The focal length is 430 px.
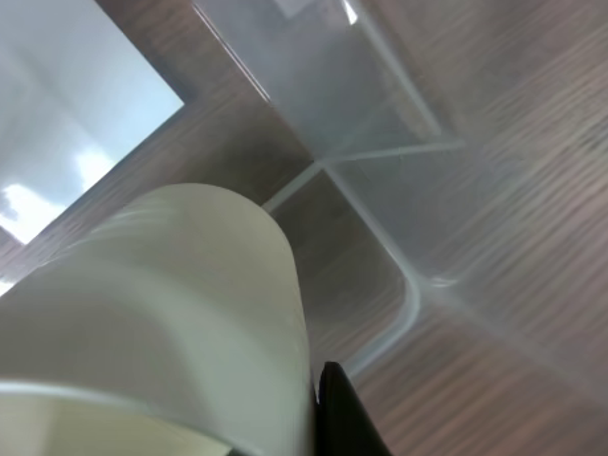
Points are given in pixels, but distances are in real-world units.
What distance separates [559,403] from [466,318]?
0.239ft

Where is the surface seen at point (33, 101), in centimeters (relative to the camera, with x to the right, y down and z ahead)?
(-8.4, -3.9, 13.5)

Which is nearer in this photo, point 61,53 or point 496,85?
point 61,53

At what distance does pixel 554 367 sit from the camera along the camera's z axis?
0.644ft

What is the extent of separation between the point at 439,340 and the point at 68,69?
0.170m

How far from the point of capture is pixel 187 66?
0.466 feet

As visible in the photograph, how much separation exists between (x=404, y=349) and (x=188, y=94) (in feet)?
0.428

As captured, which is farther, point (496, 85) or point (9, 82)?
point (496, 85)

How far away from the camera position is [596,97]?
16.9cm

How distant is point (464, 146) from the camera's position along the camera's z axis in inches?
6.49

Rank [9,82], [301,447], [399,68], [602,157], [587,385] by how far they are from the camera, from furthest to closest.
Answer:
[587,385] → [602,157] → [399,68] → [9,82] → [301,447]

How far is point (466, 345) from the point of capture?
0.185 m

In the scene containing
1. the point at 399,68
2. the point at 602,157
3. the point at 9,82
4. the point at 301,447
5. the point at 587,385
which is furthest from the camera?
the point at 587,385

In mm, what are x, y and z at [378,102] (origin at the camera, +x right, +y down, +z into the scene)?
(27, -45, 155)

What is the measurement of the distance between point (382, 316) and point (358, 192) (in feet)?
0.172

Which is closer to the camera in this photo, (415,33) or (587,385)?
(415,33)

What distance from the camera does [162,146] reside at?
0.146 m

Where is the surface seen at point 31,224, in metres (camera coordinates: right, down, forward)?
(-0.091, -0.001, 0.144)

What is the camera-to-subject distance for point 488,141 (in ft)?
0.543

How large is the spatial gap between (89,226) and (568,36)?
19.0 centimetres

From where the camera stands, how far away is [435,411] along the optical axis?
0.191m

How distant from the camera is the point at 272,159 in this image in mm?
153

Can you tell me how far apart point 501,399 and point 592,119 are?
0.129 m
